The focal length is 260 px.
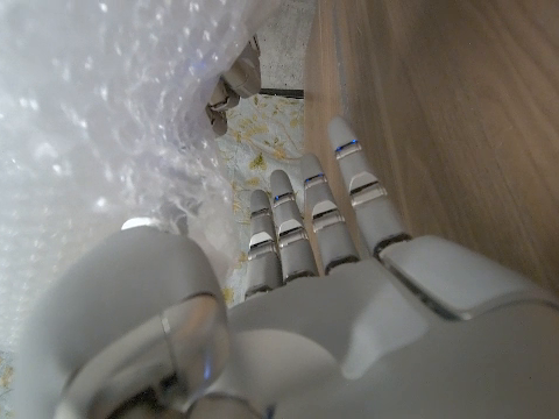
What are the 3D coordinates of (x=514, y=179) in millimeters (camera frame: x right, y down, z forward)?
(118, -14, 139)

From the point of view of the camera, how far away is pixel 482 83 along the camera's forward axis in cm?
16.6

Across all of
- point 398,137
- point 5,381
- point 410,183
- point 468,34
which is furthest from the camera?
point 5,381

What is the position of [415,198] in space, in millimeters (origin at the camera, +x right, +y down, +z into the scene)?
(108, -8, 215)

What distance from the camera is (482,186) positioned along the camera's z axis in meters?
0.16

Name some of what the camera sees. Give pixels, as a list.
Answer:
- wrap (51,153)

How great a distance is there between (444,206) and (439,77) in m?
0.09

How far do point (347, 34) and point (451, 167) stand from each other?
34.8 centimetres

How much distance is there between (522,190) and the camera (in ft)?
0.44

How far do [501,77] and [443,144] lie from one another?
0.153 feet

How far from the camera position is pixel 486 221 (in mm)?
151

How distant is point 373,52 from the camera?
1.085 ft

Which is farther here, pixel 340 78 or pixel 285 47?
pixel 285 47

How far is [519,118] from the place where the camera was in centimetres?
14.0

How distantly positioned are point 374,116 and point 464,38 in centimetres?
12.3

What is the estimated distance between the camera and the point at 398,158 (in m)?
0.25

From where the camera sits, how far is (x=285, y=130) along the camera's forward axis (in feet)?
2.45

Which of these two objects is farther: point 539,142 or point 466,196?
point 466,196
